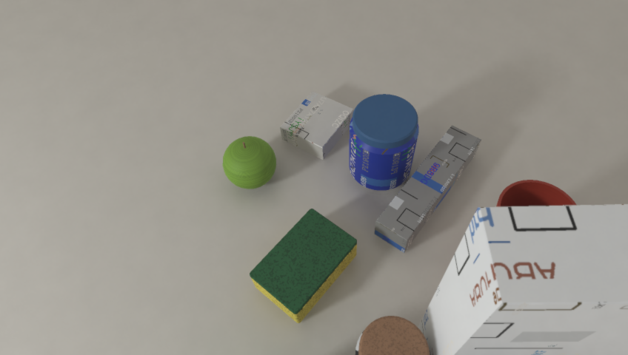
Please give distance of the jar at pixel (382, 141) from the sponge at pixel (304, 264). Give it in cm. Leave out the unit. Answer: 16.7
The point at (504, 157) or the sponge at pixel (304, 264), farther from camera? Answer: point at (504, 157)
Which object, the point at (425, 161) or the point at (281, 286), has more distance to the camera? Answer: point at (425, 161)
Depth-wise, which is further back, the jar at pixel (382, 141) or the point at (330, 21)? Answer: point at (330, 21)
Tell me how far into the scene the box at pixel (426, 188) sits, measured from the camera. Give it in cm. Leave out the unit. Answer: 54.7
From this vantage point, how far off is the point at (414, 126), in cm? Leave out the unit. Answer: 51.4
